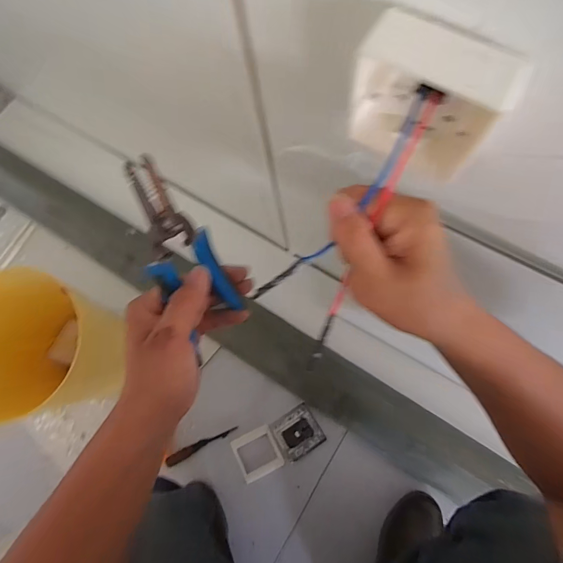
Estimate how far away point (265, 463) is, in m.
0.72
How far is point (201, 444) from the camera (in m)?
0.72
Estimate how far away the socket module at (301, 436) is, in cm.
72.5
